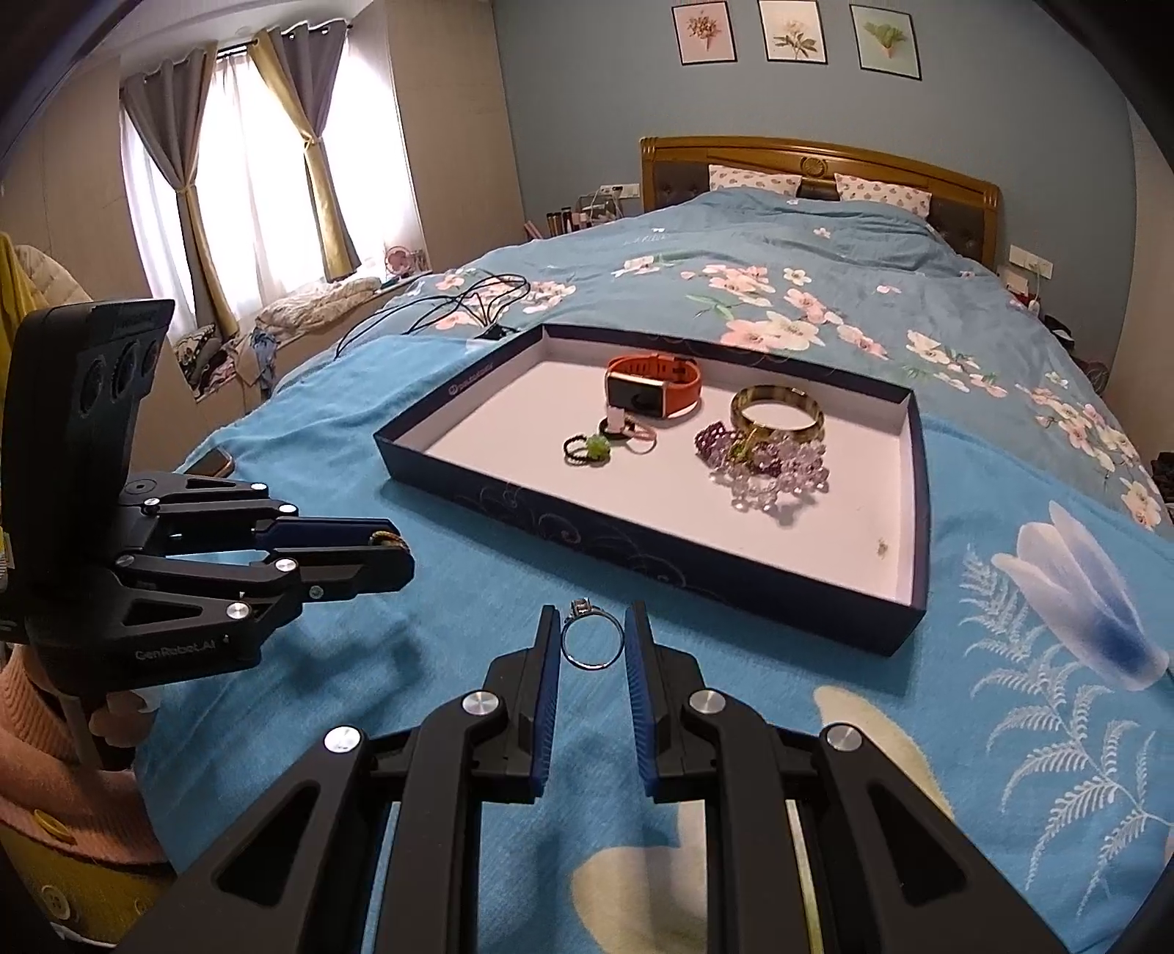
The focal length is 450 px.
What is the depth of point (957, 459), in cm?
21.7
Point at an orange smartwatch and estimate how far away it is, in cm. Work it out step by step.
Location: (654, 385)
Edges: (605, 386), (701, 386)
Apparent size = 701 − 605 = 96 px
Physical size ≈ 6.2 cm
Depth = focal length × physical size ÷ apparent size = 450 × 6.2 ÷ 96 = 29.1 cm
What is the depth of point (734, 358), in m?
0.295
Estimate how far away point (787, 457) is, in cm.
22.6
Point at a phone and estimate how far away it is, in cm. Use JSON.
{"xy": [218, 461], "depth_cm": 32.2}
